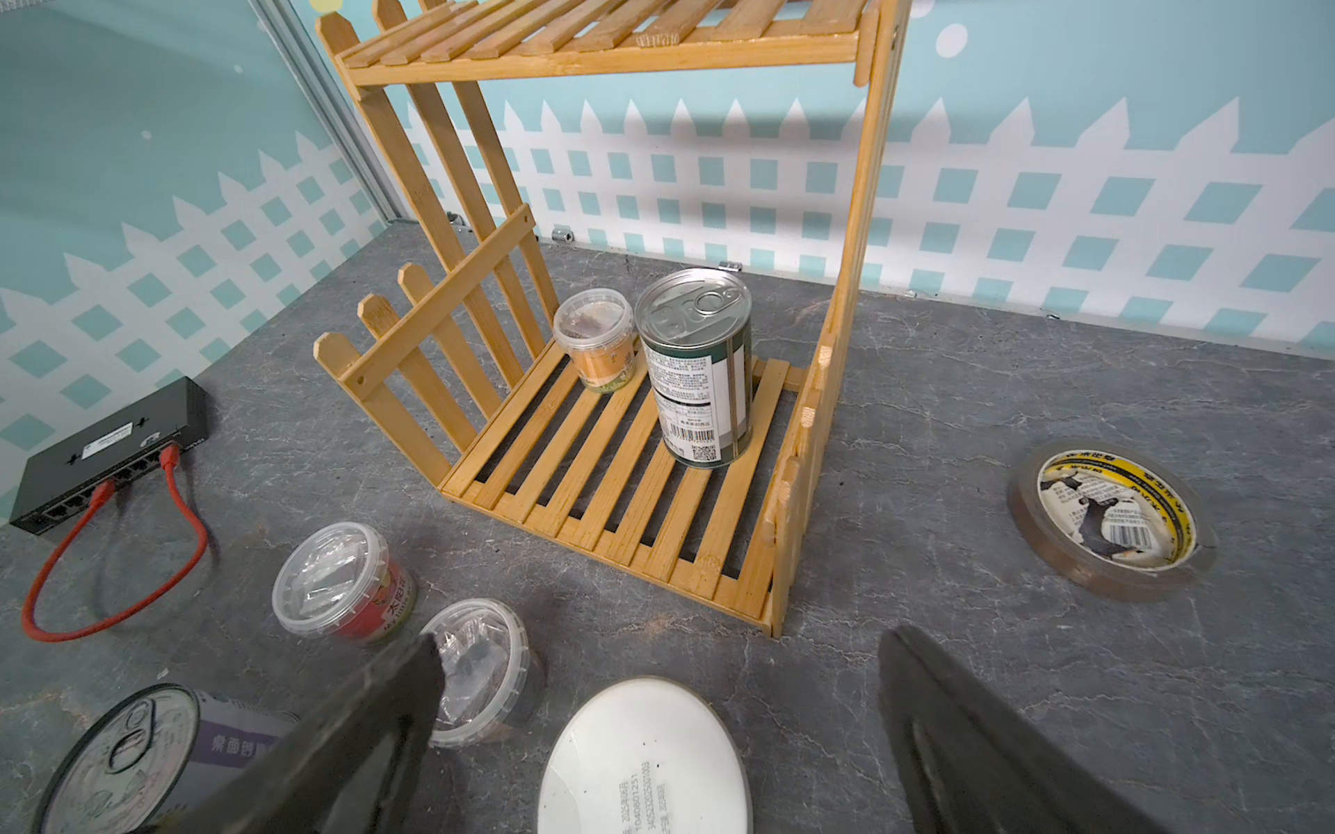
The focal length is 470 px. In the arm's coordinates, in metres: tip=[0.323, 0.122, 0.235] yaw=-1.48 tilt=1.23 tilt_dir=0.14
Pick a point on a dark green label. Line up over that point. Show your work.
Dark green label: pixel (696, 370)
Going straight down, the gripper lands at: (706, 776)
Gap right in the image: about 0.009 m, after correcting for the viewing angle (in raw pixels, the point is left of the landing spot)
Gap up in the image: about 0.193 m
Image right, in the arm's axes = (cos(yaw), sin(yaw)) = (cos(-1.48), sin(-1.48)) = (0.091, -0.996)
Image up, in the arm's axes = (-sin(yaw), cos(yaw)) = (0.996, 0.091)
Move = gap right * image right + gap up * image up = 0.009 * (0.091, -0.996) + 0.193 * (0.996, 0.091) = (0.193, 0.009) m
Target = tip + move = (0.323, 0.122) + (0.193, 0.009) = (0.516, 0.131) m
Distance to move = sqrt(0.193^2 + 0.009^2) = 0.193 m
Lined up already (within 0.02 m)? 0.193 >= 0.02, so no
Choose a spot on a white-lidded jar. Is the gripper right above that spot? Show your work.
White-lidded jar: pixel (643, 758)
Going straight down, the gripper lands at: (706, 776)
Gap right in the image: about -0.026 m
Gap up in the image: about 0.006 m
Image right, in the arm's axes = (cos(yaw), sin(yaw)) = (cos(-1.48), sin(-1.48)) = (0.091, -0.996)
Image up, in the arm's axes = (-sin(yaw), cos(yaw)) = (0.996, 0.091)
Move = gap right * image right + gap up * image up = -0.026 * (0.091, -0.996) + 0.006 * (0.996, 0.091) = (0.004, 0.026) m
Target = tip + move = (0.323, 0.122) + (0.004, 0.026) = (0.327, 0.148) m
Distance to move = sqrt(0.004^2 + 0.026^2) = 0.026 m
Lined up (within 0.02 m)? 0.026 >= 0.02, so no
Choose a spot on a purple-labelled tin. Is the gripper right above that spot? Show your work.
Purple-labelled tin: pixel (122, 750)
Going straight down, the gripper lands at: (706, 776)
Gap right in the image: about -0.310 m
Gap up in the image: about 0.017 m
Image right, in the arm's axes = (cos(yaw), sin(yaw)) = (cos(-1.48), sin(-1.48)) = (0.091, -0.996)
Image up, in the arm's axes = (-sin(yaw), cos(yaw)) = (0.996, 0.091)
Move = gap right * image right + gap up * image up = -0.310 * (0.091, -0.996) + 0.017 * (0.996, 0.091) = (-0.011, 0.310) m
Target = tip + move = (0.323, 0.122) + (-0.011, 0.310) = (0.312, 0.432) m
Distance to move = sqrt((-0.011)^2 + 0.310^2) = 0.310 m
Lined up (within 0.02 m)? 0.310 >= 0.02, so no
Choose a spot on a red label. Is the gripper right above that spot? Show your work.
Red label: pixel (376, 608)
Going straight down, the gripper lands at: (706, 776)
Gap right in the image: about -0.226 m
Gap up in the image: about 0.098 m
Image right, in the arm's axes = (cos(yaw), sin(yaw)) = (cos(-1.48), sin(-1.48)) = (0.091, -0.996)
Image up, in the arm's axes = (-sin(yaw), cos(yaw)) = (0.996, 0.091)
Move = gap right * image right + gap up * image up = -0.226 * (0.091, -0.996) + 0.098 * (0.996, 0.091) = (0.077, 0.234) m
Target = tip + move = (0.323, 0.122) + (0.077, 0.234) = (0.400, 0.356) m
Distance to move = sqrt(0.077^2 + 0.234^2) = 0.246 m
Lined up (within 0.02 m)? 0.246 >= 0.02, so no
